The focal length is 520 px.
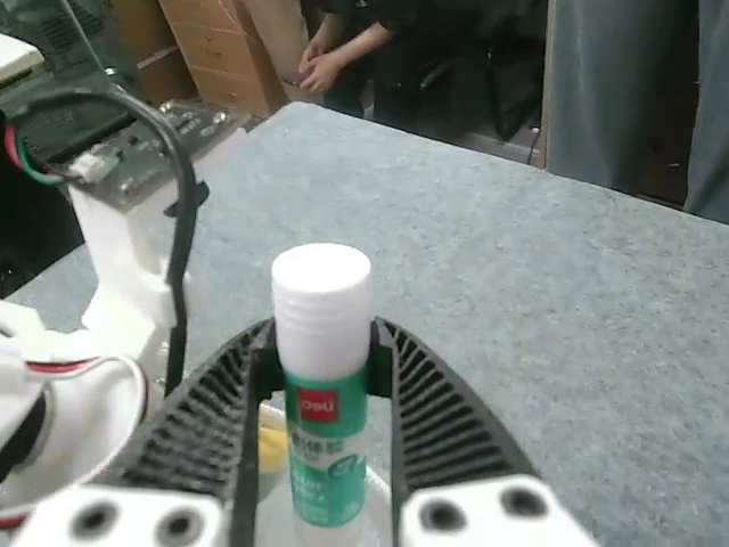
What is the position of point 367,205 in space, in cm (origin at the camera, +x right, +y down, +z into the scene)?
(1.0, -7.0, 57.8)

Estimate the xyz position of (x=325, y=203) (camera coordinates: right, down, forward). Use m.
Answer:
(-0.039, -0.075, 0.600)

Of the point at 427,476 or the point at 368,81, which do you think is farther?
the point at 368,81

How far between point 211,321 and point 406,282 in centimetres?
19.0

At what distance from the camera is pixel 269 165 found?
27.14 inches

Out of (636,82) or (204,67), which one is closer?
(636,82)

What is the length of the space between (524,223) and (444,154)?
0.520 feet

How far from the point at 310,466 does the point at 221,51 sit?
1756mm

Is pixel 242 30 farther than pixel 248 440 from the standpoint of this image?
Yes

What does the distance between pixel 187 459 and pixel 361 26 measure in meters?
1.347

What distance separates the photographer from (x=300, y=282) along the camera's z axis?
113 millimetres

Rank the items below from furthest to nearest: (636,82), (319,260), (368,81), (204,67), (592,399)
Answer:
(204,67)
(368,81)
(636,82)
(592,399)
(319,260)

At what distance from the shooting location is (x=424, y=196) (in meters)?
0.567

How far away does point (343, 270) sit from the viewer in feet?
0.380

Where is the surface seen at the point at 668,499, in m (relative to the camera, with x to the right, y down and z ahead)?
(0.182, 0.136, 0.304)

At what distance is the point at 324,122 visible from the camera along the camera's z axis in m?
0.744

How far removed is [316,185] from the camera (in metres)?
0.630

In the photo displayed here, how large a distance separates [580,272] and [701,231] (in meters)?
0.110

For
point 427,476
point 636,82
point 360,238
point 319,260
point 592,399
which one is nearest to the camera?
point 427,476

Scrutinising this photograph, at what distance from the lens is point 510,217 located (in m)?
0.511

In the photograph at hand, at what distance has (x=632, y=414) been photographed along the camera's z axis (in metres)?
0.346

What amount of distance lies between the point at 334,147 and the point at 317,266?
1.940 ft

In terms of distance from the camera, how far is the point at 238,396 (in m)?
0.106
